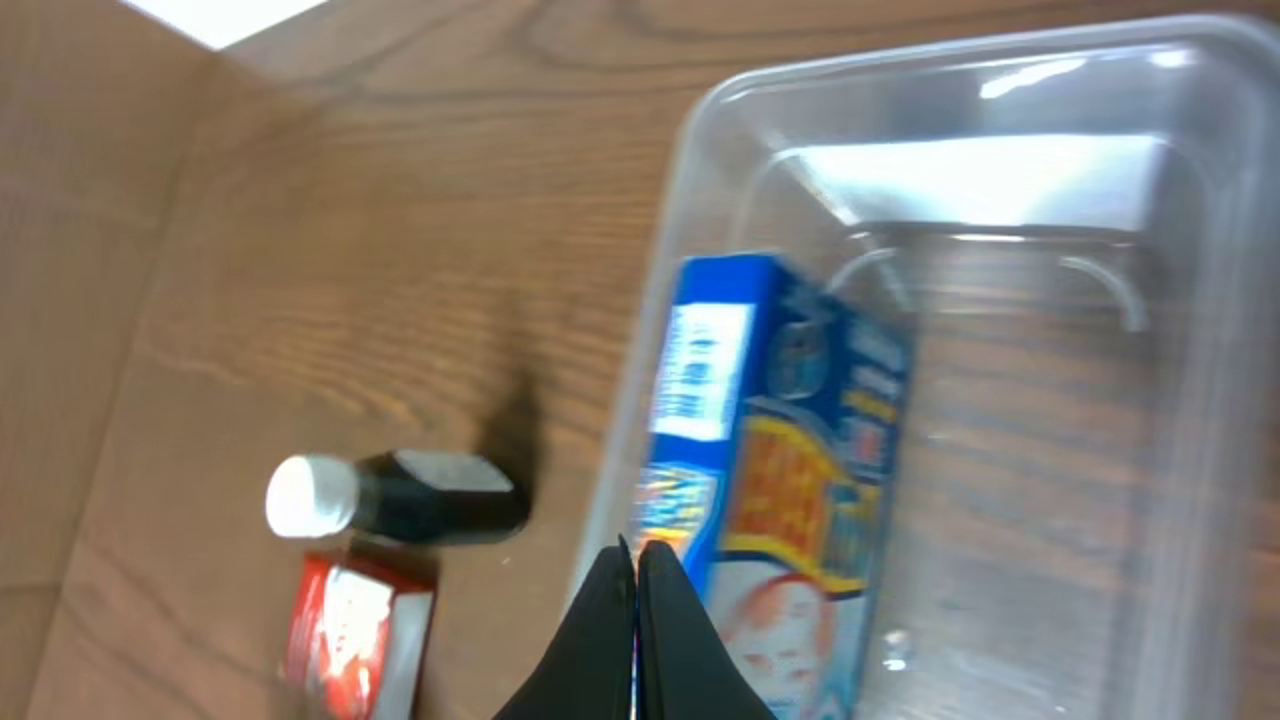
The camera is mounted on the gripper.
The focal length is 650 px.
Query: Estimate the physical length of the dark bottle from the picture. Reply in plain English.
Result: In the real world, the longest dimension of the dark bottle is about 11.2 centimetres.
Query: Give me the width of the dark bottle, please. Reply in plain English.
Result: The estimated width of the dark bottle is 3.8 centimetres.
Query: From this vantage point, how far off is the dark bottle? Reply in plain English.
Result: The scene depth at the dark bottle is 26.8 centimetres.
